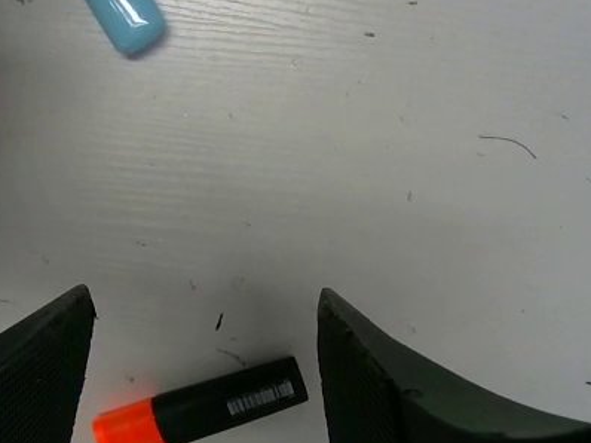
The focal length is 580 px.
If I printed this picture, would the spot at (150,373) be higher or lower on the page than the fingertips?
The spot at (150,373) is lower in the picture.
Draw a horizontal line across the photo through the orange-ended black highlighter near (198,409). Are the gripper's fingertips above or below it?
The gripper's fingertips appear above the orange-ended black highlighter near (198,409) in the photo.
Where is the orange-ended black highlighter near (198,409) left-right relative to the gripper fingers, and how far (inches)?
It comes to 0.3 inches to the left.
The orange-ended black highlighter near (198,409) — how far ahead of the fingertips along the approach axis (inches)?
About 1.1 inches along the axis.
